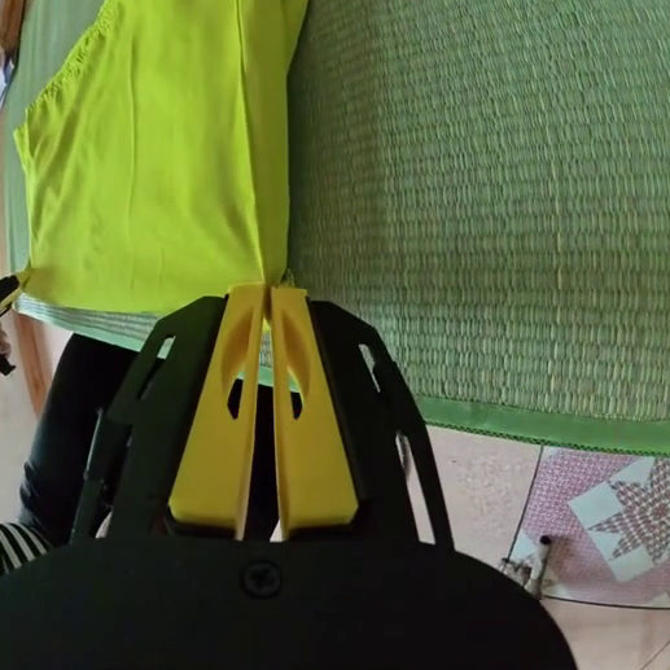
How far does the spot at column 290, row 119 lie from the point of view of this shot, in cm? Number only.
16.5

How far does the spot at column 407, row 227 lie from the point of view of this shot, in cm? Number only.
15.1

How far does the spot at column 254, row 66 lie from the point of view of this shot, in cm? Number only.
13.4

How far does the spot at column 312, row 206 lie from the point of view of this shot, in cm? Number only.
17.3

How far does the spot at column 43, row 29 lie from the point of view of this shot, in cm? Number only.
32.0

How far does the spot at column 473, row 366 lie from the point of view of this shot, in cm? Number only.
15.0

